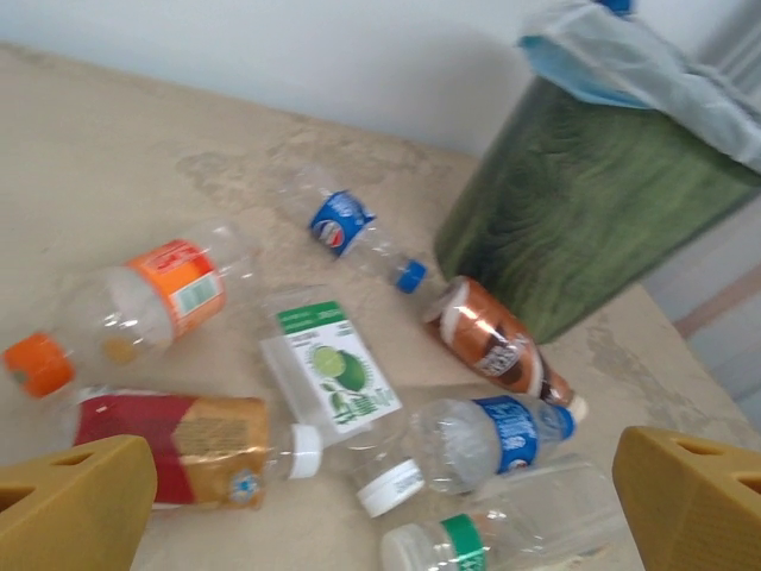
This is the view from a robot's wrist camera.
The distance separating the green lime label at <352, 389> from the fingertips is 211mm.
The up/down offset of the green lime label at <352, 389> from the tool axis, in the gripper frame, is 123mm down.
